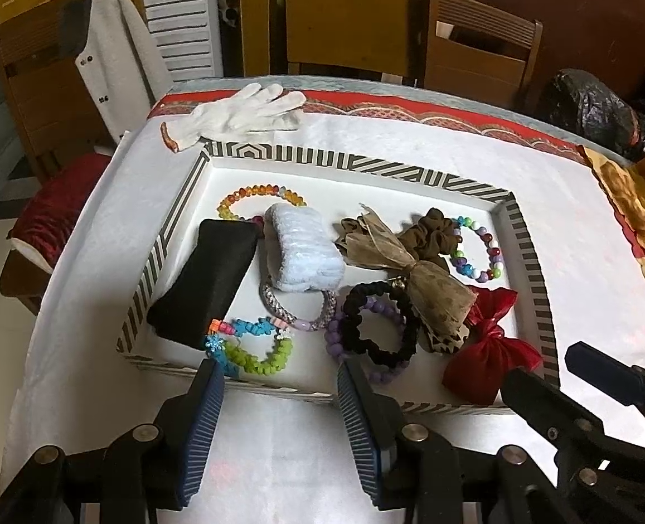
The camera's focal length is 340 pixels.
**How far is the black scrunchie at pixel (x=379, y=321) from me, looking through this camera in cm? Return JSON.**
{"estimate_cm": 26.4}

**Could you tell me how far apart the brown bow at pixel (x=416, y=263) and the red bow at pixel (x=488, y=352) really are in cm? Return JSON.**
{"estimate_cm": 9.2}

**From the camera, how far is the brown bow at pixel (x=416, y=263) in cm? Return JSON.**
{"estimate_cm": 26.8}

